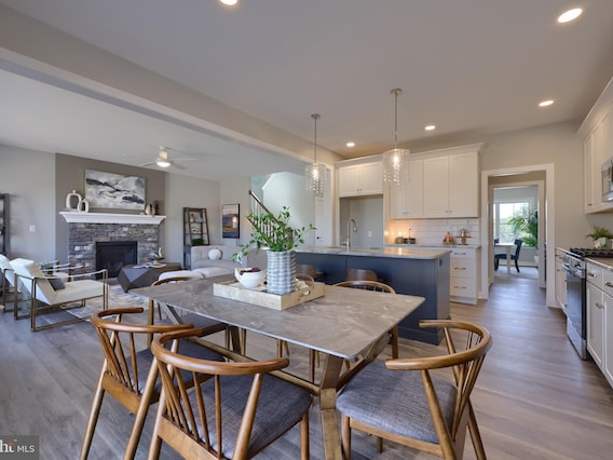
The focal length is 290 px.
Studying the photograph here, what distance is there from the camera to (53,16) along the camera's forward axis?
6.92 ft

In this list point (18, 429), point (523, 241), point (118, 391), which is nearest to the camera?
point (118, 391)

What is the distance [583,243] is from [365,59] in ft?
12.9

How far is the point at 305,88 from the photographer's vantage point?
3.15m

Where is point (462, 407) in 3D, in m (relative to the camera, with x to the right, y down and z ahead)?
(0.55, 0.63, 1.02)

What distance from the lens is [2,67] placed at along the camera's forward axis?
2.07 meters

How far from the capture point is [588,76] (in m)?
2.87

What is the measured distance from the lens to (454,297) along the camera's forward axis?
182 inches

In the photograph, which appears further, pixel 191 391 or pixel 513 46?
pixel 513 46

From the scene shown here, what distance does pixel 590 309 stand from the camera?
2338 mm

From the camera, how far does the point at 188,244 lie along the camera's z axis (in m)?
7.71

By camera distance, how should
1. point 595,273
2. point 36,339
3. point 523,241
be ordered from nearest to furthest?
point 595,273, point 36,339, point 523,241

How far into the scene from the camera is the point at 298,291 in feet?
5.38

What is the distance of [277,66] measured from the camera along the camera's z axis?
2745 mm

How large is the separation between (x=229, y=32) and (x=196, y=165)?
4.97 m

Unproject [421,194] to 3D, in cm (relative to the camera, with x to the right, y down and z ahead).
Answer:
(197, -60, 497)

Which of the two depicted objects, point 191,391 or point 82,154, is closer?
point 191,391

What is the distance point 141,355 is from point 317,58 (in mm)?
2628

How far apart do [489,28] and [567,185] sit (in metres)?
3.10

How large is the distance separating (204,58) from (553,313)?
5118 millimetres

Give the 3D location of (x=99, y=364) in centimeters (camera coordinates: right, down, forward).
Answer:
(-176, 115, 252)

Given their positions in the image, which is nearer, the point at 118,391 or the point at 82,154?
the point at 118,391

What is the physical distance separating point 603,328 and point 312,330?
2.28m
